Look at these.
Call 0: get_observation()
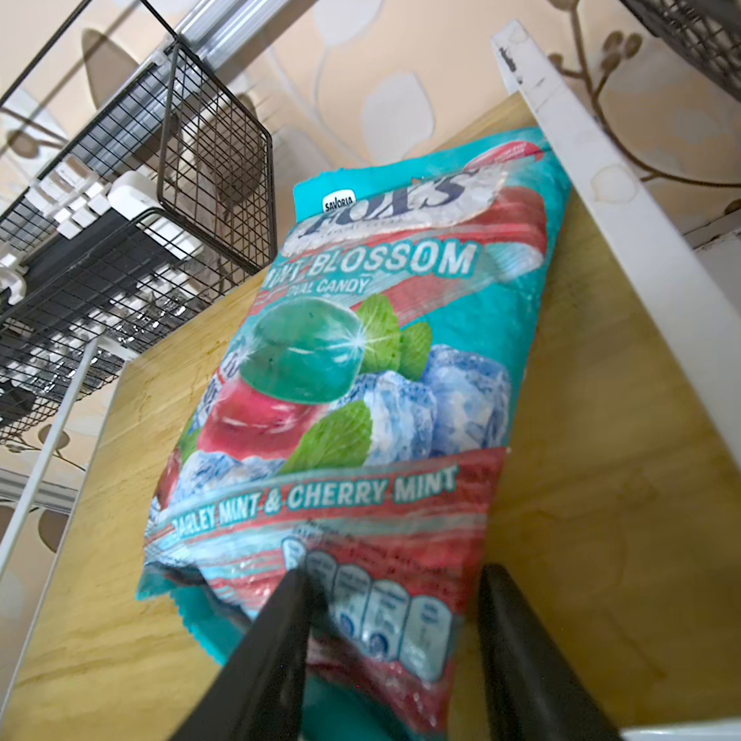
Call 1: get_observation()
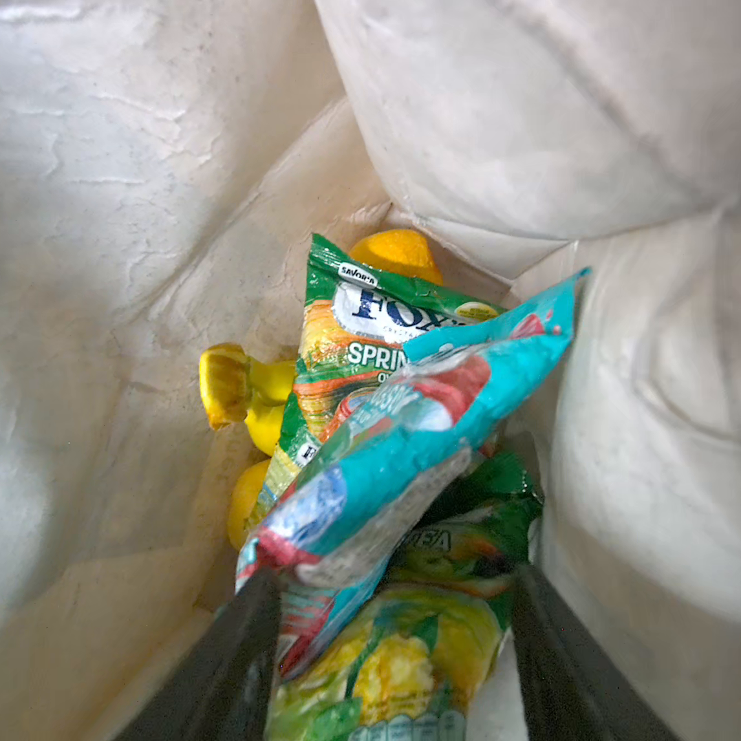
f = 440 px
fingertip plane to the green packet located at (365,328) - 0.137 m
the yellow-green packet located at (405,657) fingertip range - 0.044 m
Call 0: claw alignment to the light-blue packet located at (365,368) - left by 0.006 m, up by 0.032 m
